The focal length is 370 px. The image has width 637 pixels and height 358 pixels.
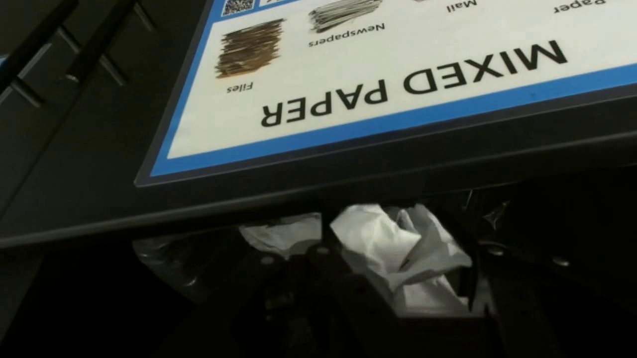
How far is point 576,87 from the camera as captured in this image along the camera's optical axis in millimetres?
162

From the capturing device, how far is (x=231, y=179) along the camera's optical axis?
0.187m

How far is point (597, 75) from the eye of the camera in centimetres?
16.3

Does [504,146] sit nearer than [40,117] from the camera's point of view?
Yes

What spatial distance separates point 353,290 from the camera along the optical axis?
96 mm

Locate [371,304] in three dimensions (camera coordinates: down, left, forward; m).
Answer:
(0.031, -0.013, 0.090)

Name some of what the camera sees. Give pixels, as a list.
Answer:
- white scrap [286, 233]
- crumpled wad [378, 233]

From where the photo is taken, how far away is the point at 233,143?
20.2cm

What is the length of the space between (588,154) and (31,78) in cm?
42.4

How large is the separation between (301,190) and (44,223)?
152 mm

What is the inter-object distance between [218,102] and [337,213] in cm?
10.9

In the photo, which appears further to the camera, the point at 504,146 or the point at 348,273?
the point at 504,146

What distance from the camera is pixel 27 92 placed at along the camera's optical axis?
0.938 feet

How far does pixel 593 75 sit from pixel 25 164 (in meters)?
0.337

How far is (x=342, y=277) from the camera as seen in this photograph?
103mm

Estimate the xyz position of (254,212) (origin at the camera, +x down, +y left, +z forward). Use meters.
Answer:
(0.015, 0.032, 0.178)

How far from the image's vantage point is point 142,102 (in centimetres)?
25.8

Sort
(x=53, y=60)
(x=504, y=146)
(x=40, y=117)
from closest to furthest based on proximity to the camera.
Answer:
(x=504, y=146) < (x=40, y=117) < (x=53, y=60)
